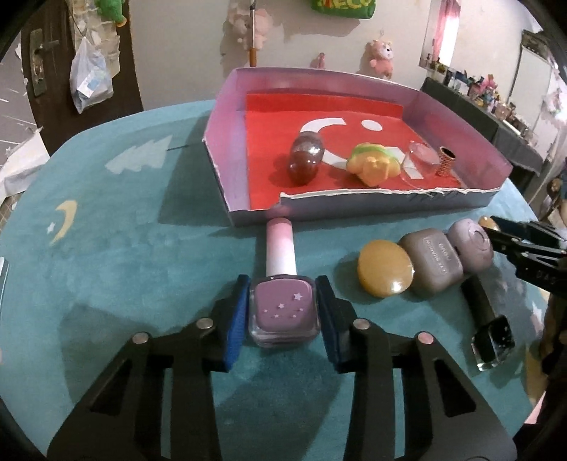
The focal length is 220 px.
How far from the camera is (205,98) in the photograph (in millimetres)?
1063

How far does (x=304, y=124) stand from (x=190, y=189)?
167 mm

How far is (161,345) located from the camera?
6.5cm

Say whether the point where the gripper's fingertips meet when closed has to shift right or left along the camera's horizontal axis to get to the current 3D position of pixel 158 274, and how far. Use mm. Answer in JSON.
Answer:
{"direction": "left", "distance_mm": 80}

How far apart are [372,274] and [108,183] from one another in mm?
259

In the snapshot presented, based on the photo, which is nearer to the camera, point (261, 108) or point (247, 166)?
point (247, 166)

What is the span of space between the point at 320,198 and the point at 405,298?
86 millimetres

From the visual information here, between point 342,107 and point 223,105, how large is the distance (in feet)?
0.66

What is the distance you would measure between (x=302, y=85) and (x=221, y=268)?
26.9cm

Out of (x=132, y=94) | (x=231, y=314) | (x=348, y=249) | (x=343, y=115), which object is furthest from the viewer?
(x=132, y=94)

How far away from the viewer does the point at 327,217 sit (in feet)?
0.50

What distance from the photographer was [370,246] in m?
0.13

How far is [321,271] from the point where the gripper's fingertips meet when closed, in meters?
0.03

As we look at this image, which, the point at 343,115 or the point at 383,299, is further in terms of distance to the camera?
the point at 343,115

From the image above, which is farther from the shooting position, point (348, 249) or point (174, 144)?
point (174, 144)

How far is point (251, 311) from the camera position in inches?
3.98

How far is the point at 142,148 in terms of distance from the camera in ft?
0.73

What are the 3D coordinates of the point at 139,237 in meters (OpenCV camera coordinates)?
(-0.108, 0.008, 0.141)

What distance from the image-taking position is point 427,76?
981mm

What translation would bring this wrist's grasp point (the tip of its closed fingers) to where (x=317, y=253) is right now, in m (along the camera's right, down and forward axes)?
(0.024, -0.017, 0.010)

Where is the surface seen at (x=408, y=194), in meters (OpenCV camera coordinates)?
(0.085, -0.021, 0.128)

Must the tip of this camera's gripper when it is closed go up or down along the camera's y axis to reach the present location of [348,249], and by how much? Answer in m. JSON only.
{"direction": "up", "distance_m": 0.019}

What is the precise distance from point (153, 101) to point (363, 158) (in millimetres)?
1373

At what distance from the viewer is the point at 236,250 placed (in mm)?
140

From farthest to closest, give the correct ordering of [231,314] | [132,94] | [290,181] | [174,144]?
[132,94] > [174,144] > [290,181] > [231,314]

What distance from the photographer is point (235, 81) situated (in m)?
0.23

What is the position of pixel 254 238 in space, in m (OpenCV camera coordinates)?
(-0.018, 0.008, 0.146)
